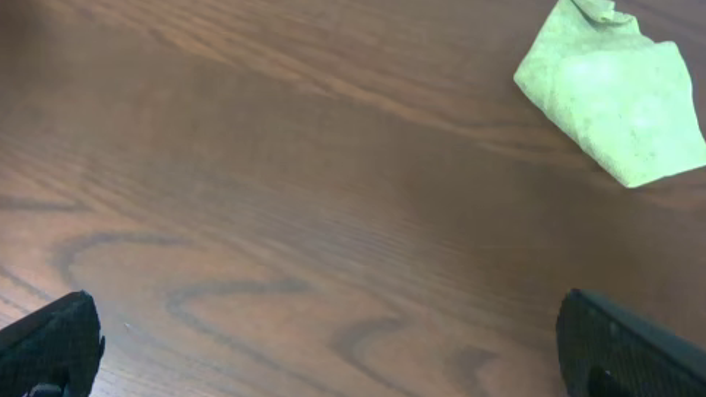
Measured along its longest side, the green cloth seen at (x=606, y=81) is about 21.0cm.
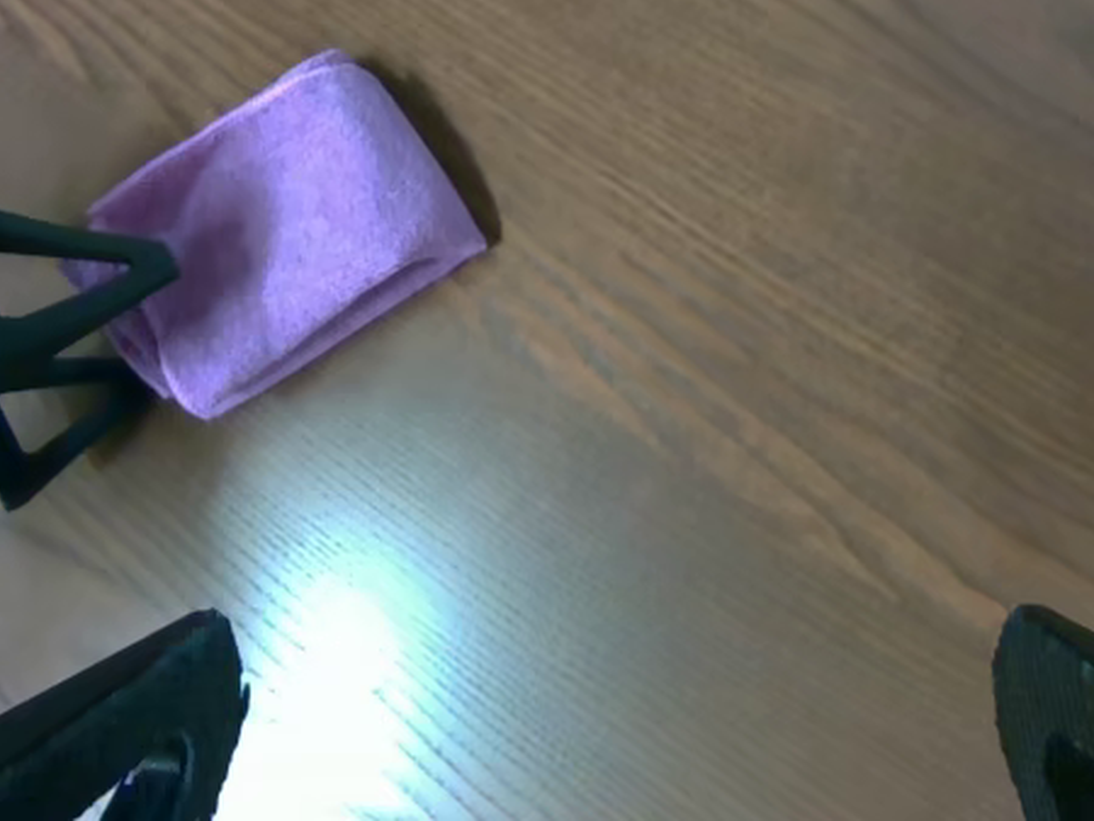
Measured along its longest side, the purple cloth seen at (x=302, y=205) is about 15.2cm.
